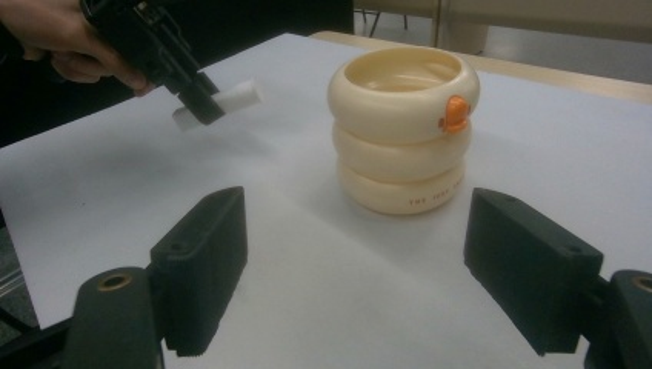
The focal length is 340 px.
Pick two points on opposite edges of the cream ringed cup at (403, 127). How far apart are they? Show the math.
Physical size: about 12.9 cm
Edge pixels: (403, 48), (403, 214)
Size in pixels = 214 - 48 = 166 px
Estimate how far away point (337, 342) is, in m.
0.19
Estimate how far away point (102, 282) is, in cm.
6.3
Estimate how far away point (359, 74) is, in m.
0.26
